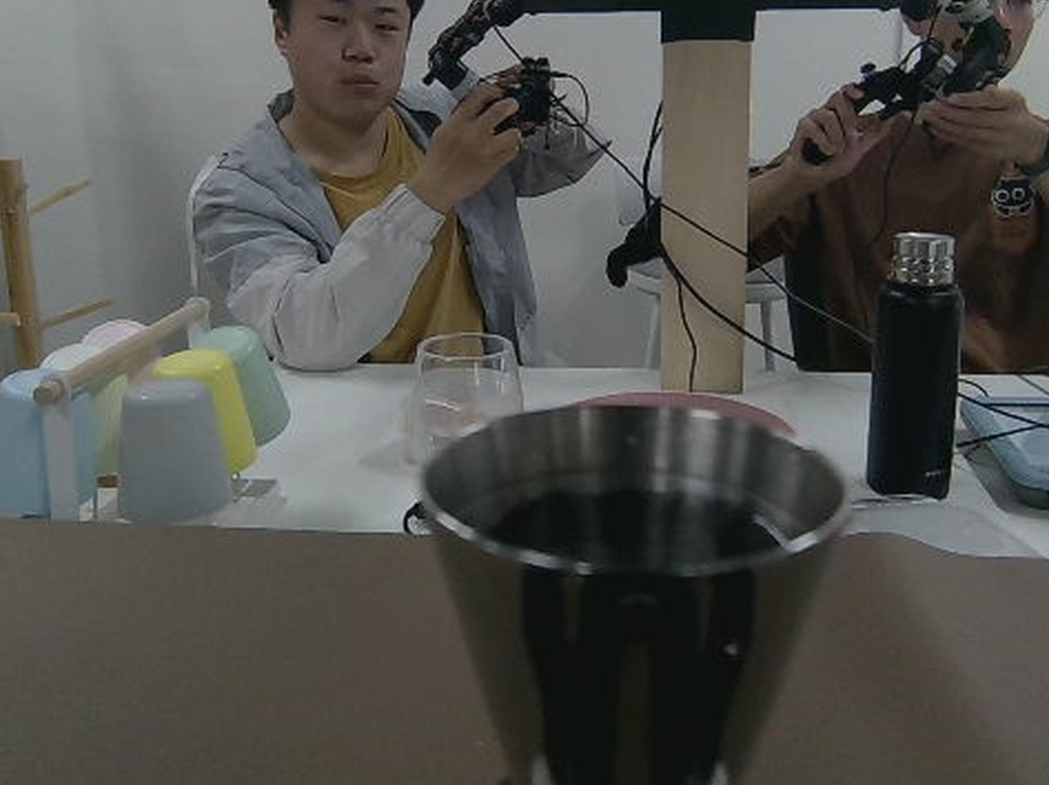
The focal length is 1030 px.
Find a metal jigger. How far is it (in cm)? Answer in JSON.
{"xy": [717, 515], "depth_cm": 16.6}
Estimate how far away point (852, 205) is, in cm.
151.3
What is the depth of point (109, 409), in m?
0.722
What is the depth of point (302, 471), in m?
0.962
